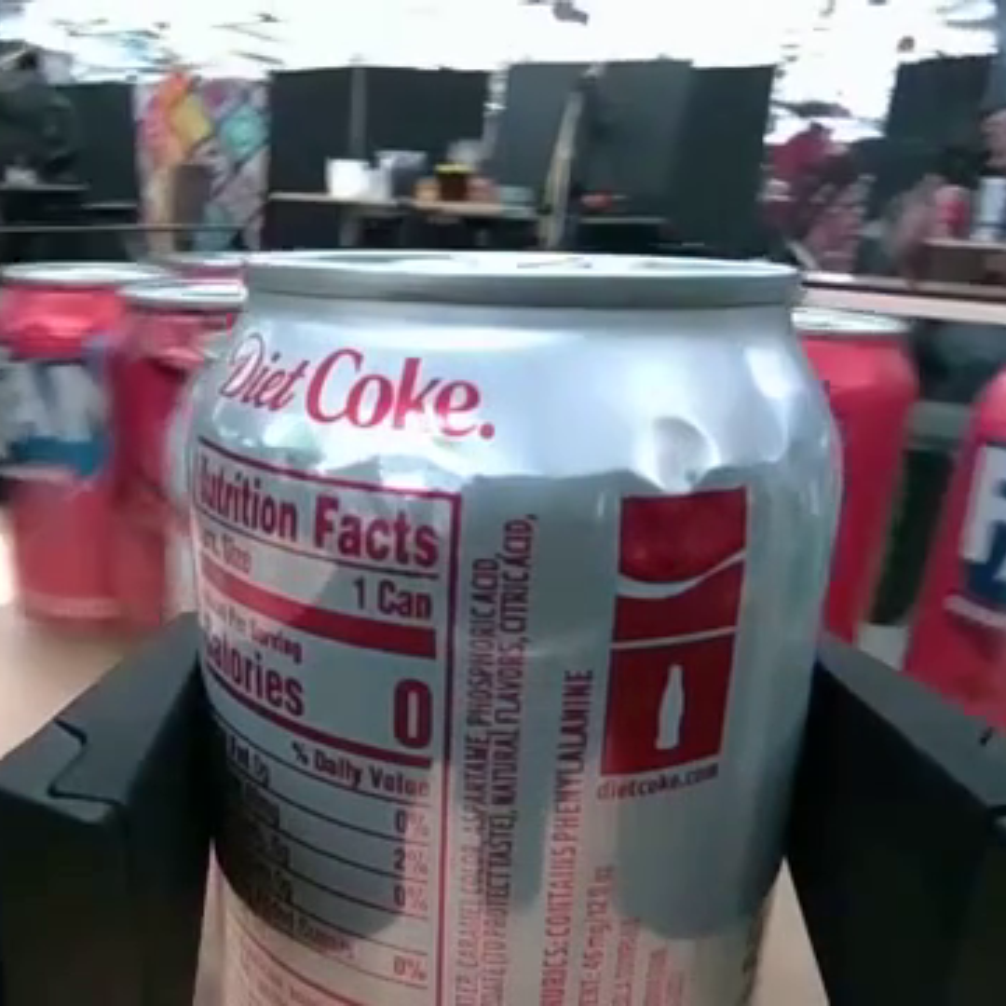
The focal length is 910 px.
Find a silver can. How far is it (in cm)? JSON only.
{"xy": [512, 470], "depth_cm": 6.4}
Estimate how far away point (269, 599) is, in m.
0.072
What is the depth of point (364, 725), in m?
0.070
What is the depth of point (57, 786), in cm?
6.4
